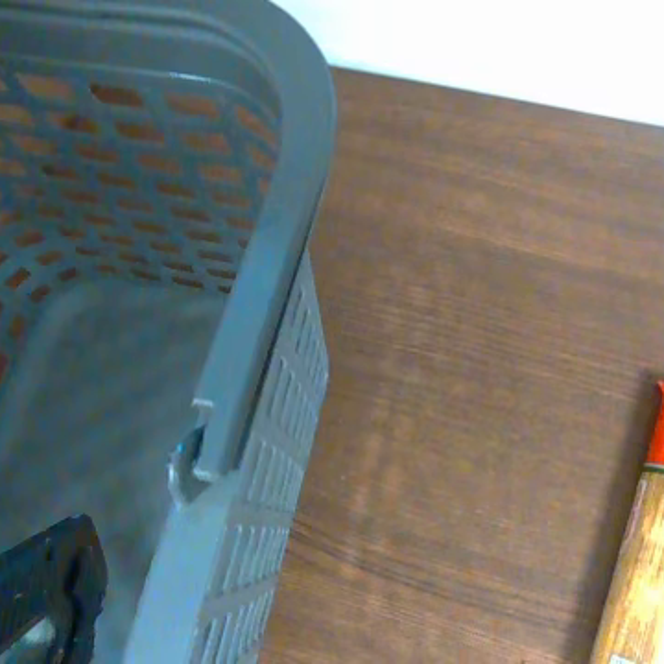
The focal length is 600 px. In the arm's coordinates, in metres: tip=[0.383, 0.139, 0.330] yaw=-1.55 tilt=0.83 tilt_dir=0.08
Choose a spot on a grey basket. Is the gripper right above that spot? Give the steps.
Grey basket: at (71, 148)
Spot straight below the gripper: (436, 563)
Error right in the image ≈ -0.188 m
Error up in the image ≈ 0.203 m
Image right, in the arm's axes = (cos(yaw), sin(yaw)) = (cos(-1.55), sin(-1.55)) = (0.021, -1.000)
Image up, in the arm's axes = (-sin(yaw), cos(yaw)) = (1.000, 0.021)
Move = error right × image right + error up × image up = -0.188 × (0.021, -1.000) + 0.203 × (1.000, 0.021) = (0.199, 0.192) m
New position = tip + move = (0.383, 0.139) + (0.199, 0.192) = (0.582, 0.331) m
Length of the move = √(0.199² + 0.192²) = 0.277 m
Lined up (within 0.02 m)? 0.277 ≥ 0.02, so no
